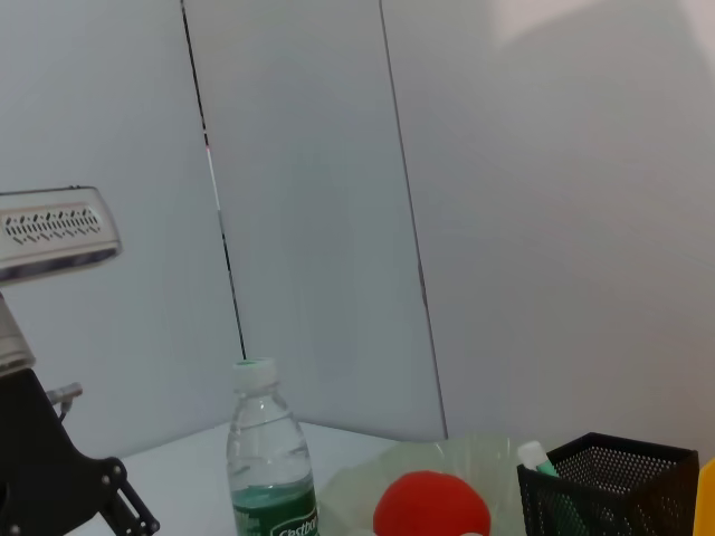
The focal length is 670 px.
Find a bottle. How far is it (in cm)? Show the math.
Position in the image: (267, 469)
Edges: (227, 455), (306, 444)
Size in pixels = sqrt((306 - 227)^2 + (455 - 444)^2) = 80 px
True size: about 5.7 cm
Depth = focal length * true size / size in pixels = 670 * 5.7 / 80 = 47.7 cm
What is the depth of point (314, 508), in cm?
48.5
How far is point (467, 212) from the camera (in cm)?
70.2
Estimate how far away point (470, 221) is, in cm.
70.1
